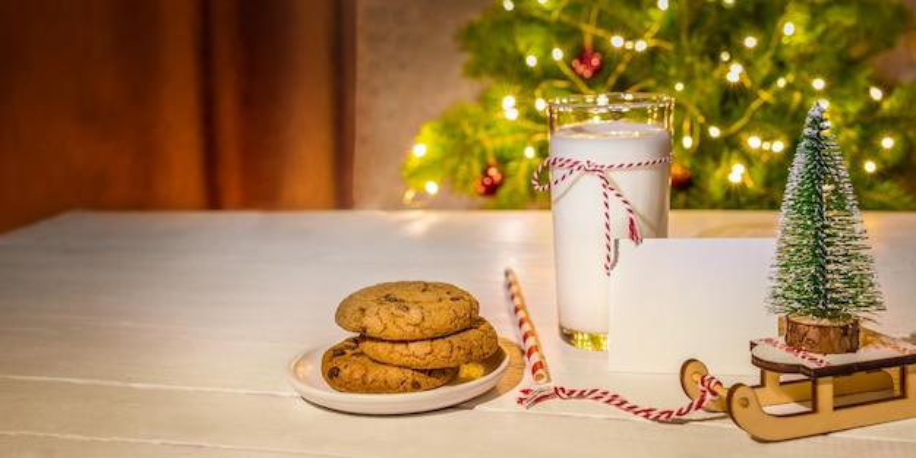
The red striped paper straw seen at <527, 331> appears at a camera distance of 1033 mm.
Relative to the camera, the white plate seen at <389, 401> sits at a depth of 896 mm.
The distance from the glass of milk seen at <603, 201> to the chocolate chip cookie seen at <435, 348> is 159 mm.
In camera coordinates, the glass of milk seen at <603, 201> has a depth of 1002 mm.
The camera's distance to the miniature christmas tree seen at <823, 245> comes out to 895 mm.
The camera sees the chocolate chip cookie seen at <435, 348> at a depth of 900 mm.
